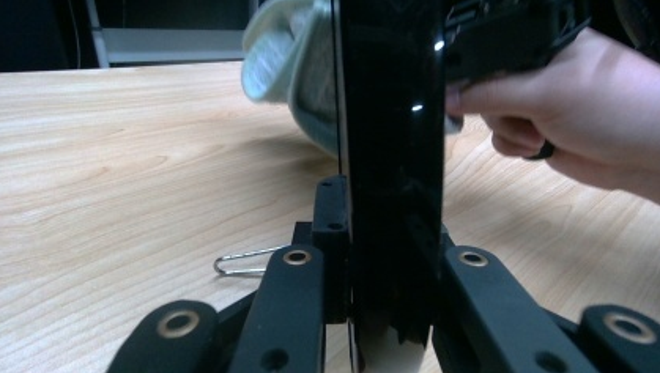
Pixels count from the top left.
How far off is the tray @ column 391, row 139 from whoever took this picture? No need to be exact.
Roughly 60 millimetres from the viewpoint.
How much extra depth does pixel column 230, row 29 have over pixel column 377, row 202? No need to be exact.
1698 millimetres behind.
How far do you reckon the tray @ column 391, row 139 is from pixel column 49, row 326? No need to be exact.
They're about 181 millimetres apart.
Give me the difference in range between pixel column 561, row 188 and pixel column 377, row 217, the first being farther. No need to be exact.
Around 275 millimetres, I think.
